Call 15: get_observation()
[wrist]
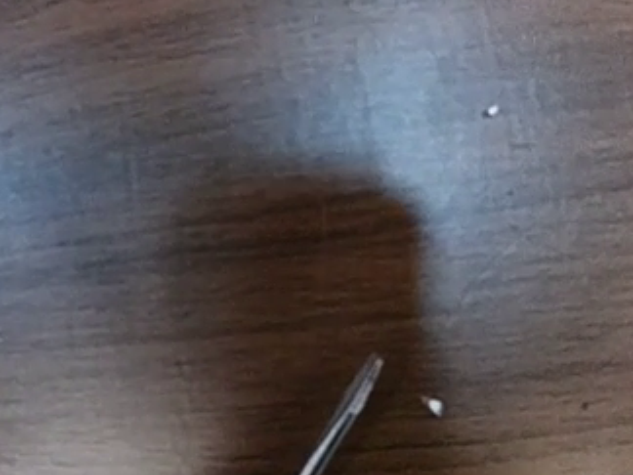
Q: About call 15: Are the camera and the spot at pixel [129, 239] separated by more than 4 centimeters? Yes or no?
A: Yes
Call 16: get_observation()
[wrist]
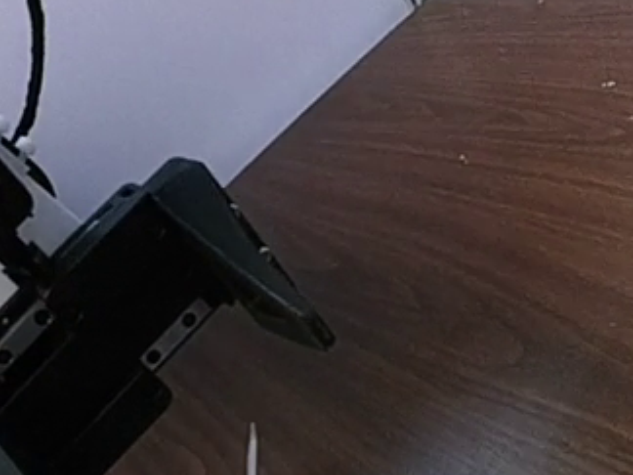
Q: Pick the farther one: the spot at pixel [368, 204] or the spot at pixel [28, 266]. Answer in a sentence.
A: Between the spot at pixel [368, 204] and the spot at pixel [28, 266], the object deeper in the scene is the spot at pixel [368, 204].
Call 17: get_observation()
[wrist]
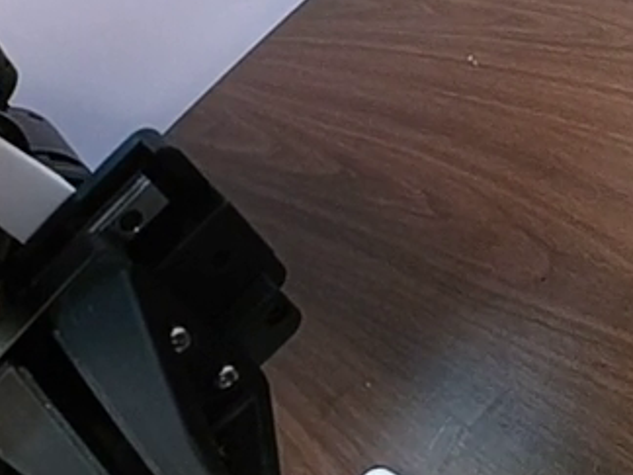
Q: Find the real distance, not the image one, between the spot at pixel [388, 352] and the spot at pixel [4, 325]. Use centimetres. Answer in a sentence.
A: The vector from the spot at pixel [388, 352] to the spot at pixel [4, 325] has a length of 25.0 centimeters.
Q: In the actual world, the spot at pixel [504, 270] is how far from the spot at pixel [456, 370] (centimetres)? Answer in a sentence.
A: The spot at pixel [504, 270] and the spot at pixel [456, 370] sit about 6.4 centimeters from each other.
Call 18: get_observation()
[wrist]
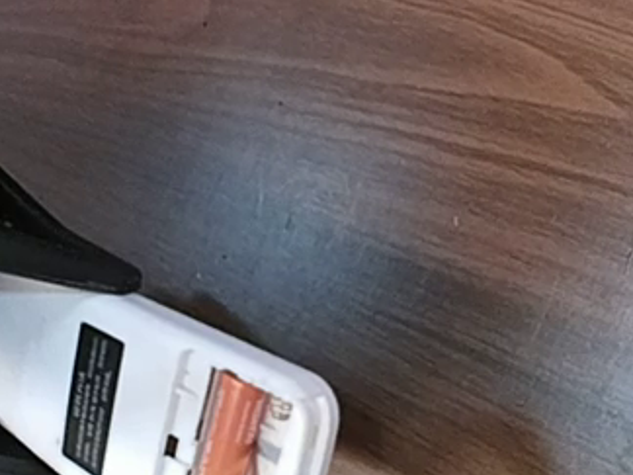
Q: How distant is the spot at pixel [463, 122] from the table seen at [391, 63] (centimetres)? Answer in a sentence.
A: The segment joining the table seen at [391, 63] and the spot at pixel [463, 122] has a length of 3.7 centimeters.
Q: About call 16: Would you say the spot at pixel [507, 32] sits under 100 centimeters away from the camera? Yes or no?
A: Yes
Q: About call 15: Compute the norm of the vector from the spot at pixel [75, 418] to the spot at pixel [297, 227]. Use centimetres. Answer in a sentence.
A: The spot at pixel [75, 418] and the spot at pixel [297, 227] sit about 4.5 centimeters from each other.
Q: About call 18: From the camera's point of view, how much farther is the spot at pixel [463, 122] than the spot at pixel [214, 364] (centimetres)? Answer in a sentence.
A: The front-to-back separation from the spot at pixel [214, 364] back to the spot at pixel [463, 122] is 8.7 centimeters.
